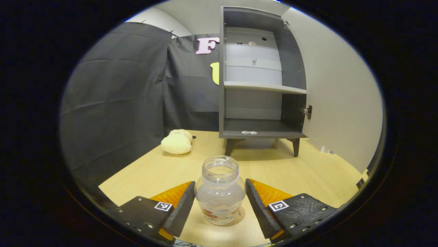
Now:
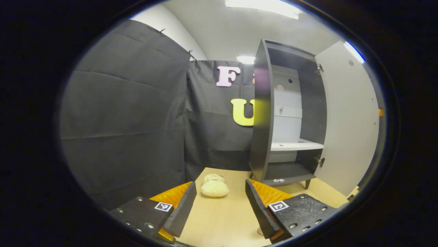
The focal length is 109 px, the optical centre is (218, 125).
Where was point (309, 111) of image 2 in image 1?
[287, 62]
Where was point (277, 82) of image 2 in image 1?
[248, 39]
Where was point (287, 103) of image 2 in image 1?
[262, 56]
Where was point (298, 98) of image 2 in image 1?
[275, 53]
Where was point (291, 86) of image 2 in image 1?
[265, 42]
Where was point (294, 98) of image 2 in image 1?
[270, 52]
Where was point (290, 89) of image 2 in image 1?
[263, 45]
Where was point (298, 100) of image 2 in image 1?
[275, 54]
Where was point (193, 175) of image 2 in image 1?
hidden
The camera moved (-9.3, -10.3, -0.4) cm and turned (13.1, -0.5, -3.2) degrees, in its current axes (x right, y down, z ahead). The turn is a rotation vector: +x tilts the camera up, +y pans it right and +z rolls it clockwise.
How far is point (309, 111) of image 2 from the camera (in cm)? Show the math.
Same point in image 1: (287, 62)
Lens distortion: too large to triangulate
Estimated depth ≈ 30.7 cm
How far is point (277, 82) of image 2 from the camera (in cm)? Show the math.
Same point in image 1: (248, 39)
Lens distortion: too large to triangulate
Estimated depth ≈ 33.2 cm
